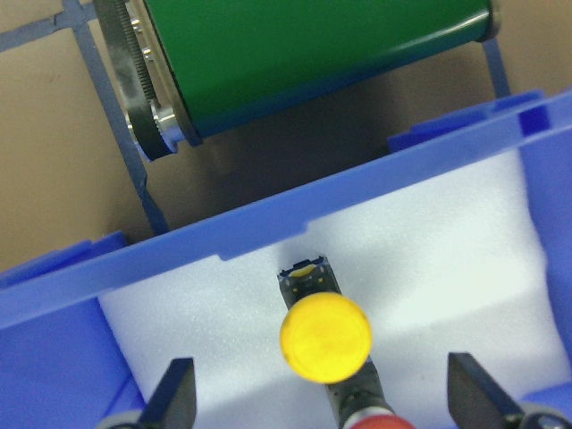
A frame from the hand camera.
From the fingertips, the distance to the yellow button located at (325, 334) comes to 1.3 cm.
